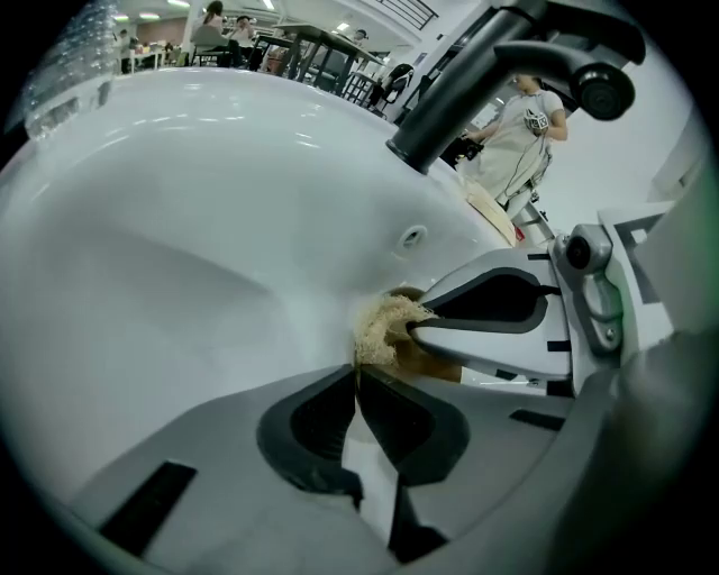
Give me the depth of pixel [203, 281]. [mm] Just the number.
74
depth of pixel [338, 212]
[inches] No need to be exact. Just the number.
4
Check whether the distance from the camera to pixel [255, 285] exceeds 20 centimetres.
No.
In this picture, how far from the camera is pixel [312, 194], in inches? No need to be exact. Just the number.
3
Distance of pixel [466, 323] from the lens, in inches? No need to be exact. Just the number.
4
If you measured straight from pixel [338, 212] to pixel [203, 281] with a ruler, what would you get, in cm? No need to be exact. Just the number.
9
